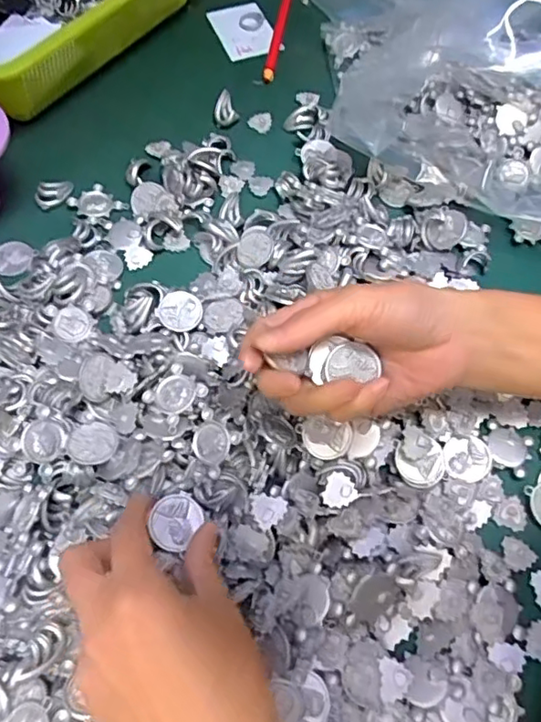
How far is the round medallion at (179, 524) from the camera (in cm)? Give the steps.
Edge pixels: (191, 496), (156, 547)
Physical size ≈ 3.3 cm
Size in pixels = √((191 - 156)² + (547 - 496)²) = 62 px
Focal length ≈ 600 px
Depth = focal length · physical size / size in pixels = 600 · 3.3 / 62 = 31.9 cm
